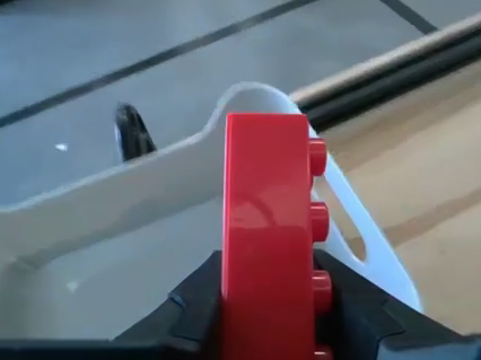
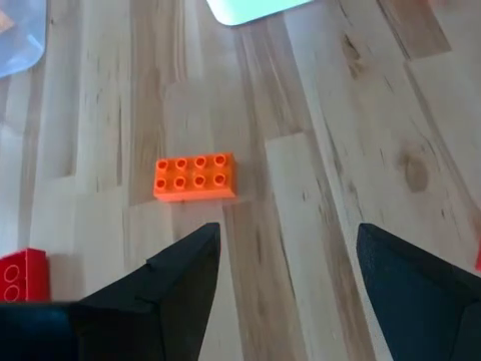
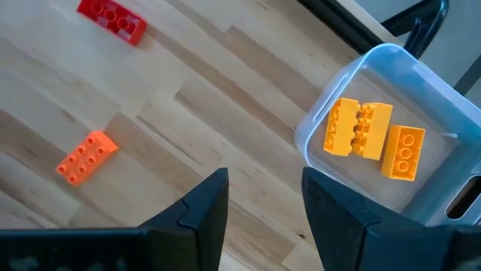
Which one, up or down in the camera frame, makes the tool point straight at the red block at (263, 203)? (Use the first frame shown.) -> Up
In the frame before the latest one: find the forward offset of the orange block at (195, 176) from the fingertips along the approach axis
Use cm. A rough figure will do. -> Around 15 cm
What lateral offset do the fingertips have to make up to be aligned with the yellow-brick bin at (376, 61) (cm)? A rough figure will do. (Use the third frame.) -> Right 14 cm
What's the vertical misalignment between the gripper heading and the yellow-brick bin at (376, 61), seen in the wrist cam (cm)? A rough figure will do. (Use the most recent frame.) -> Up 4 cm
